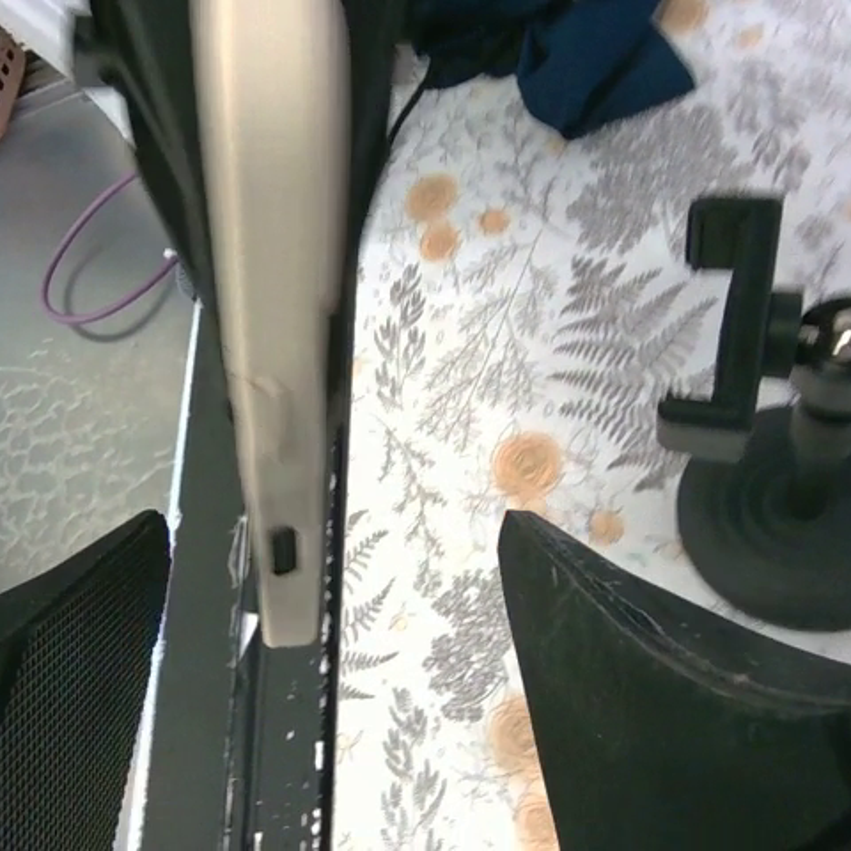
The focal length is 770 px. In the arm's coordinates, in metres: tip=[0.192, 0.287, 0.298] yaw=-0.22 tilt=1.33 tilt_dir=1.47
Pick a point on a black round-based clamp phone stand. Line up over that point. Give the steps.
Black round-based clamp phone stand: at (811, 506)
Going straight down, the gripper lands at: (577, 684)
Gap right in the picture: about 0.118 m
Gap up in the picture: about 0.069 m
Picture right, in the arm's axes = (cos(yaw), sin(yaw)) = (cos(-0.22), sin(-0.22)) = (0.976, -0.218)
Picture up, in the arm's axes = (-sin(yaw), cos(yaw)) = (0.218, 0.976)
Move = gap right * picture right + gap up * picture up = 0.118 * (0.976, -0.218) + 0.069 * (0.218, 0.976) = (0.130, 0.042) m
Target = tip + move = (0.192, 0.287) + (0.130, 0.042) = (0.322, 0.329) m
Length of the move = sqrt(0.130^2 + 0.042^2) = 0.137 m
Lined up before moving (within 0.02 m)? 0.137 >= 0.02, so no
